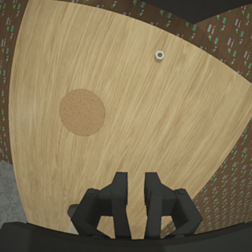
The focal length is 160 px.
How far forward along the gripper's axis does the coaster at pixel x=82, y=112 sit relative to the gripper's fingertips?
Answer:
17.0 cm
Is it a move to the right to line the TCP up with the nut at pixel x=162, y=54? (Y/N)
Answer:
Y
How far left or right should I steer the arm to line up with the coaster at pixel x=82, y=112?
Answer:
left: 9.4 cm
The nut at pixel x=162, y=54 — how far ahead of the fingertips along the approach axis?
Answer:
16.8 cm
